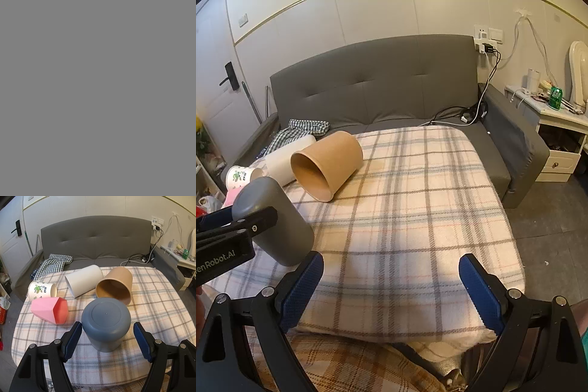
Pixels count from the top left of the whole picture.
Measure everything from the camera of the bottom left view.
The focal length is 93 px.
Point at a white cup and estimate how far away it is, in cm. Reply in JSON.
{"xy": [83, 280], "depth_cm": 23.5}
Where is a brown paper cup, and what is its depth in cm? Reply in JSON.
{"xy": [115, 284], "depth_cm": 28.6}
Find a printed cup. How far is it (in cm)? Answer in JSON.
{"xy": [41, 290], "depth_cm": 21.2}
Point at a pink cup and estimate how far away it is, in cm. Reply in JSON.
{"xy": [50, 309], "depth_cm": 16.6}
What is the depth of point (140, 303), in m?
0.253
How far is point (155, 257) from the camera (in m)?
0.741
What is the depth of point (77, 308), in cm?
24.2
